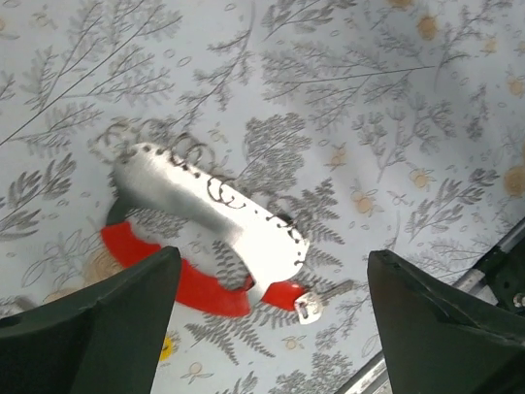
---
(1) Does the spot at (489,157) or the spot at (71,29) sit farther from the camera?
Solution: The spot at (489,157).
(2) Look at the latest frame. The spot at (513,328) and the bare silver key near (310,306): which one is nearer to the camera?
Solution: The spot at (513,328).
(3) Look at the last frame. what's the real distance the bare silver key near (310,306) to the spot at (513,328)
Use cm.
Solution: About 23.0 centimeters.
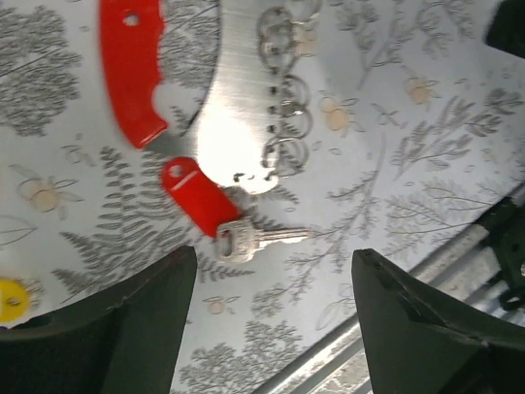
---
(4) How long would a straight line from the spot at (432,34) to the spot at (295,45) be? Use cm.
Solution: About 9.0 centimeters.
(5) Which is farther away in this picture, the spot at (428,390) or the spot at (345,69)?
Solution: The spot at (345,69).
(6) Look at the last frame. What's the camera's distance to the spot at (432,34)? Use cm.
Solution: About 22.8 centimeters.
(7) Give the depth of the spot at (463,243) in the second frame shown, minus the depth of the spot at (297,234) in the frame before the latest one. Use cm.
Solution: -4.3 centimeters.
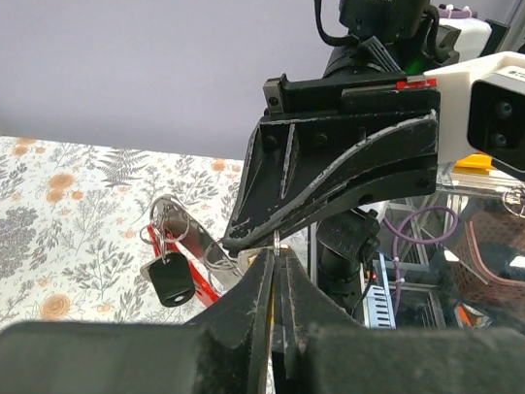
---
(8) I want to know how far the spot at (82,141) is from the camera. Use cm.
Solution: About 88.7 centimeters.
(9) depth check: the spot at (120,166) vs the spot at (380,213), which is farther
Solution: The spot at (120,166).
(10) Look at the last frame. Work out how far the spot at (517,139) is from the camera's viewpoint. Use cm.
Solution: About 18.1 centimeters.
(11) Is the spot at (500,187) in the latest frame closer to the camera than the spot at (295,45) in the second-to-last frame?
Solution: No.
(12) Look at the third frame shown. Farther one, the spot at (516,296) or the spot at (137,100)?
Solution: The spot at (137,100).
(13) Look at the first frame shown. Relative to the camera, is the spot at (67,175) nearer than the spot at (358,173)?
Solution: Yes.
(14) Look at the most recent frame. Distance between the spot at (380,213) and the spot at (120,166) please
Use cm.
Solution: About 53.6 centimeters.
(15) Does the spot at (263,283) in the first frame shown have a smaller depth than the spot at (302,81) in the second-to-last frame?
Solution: No.
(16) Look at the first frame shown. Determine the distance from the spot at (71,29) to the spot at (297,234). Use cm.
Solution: About 21.3 centimeters.
